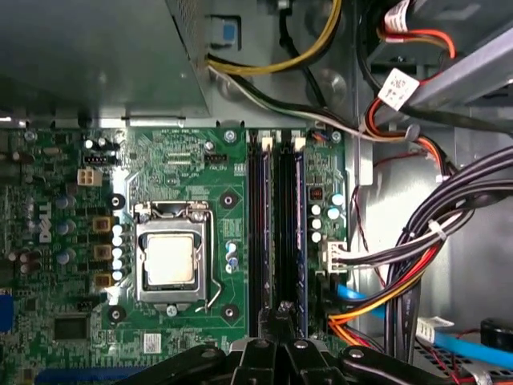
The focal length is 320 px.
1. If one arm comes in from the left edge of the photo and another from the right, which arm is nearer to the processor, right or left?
left
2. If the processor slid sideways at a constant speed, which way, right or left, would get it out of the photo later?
right
